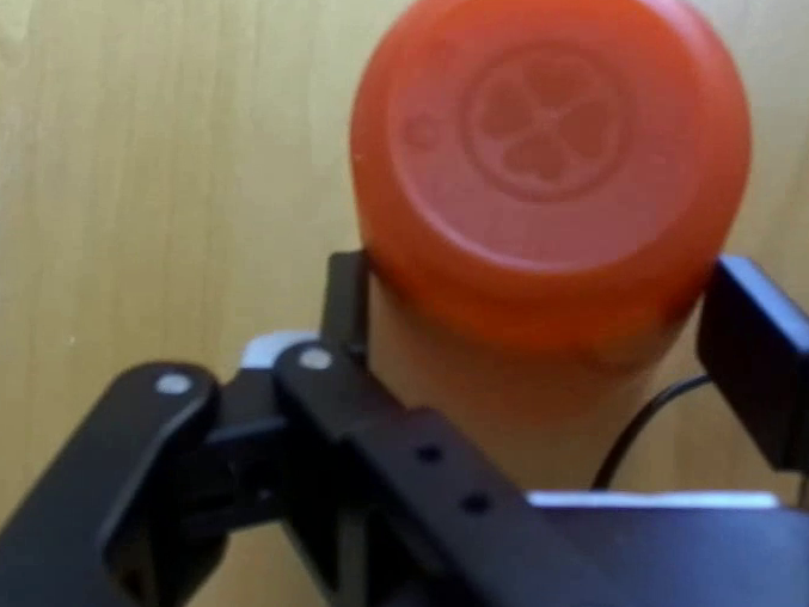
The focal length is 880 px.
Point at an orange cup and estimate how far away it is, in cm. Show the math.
Location: (547, 123)
Opposite edges: (350, 147), (748, 166)
Size in pixels = √((748 − 350)² + (166 − 147)²) = 398 px
True size ≈ 6.4 cm
Depth = focal length × true size / size in pixels = 880 × 6.4 / 398 = 14.2 cm
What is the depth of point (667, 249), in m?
0.134
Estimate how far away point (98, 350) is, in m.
0.244
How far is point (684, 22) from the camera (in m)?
0.143
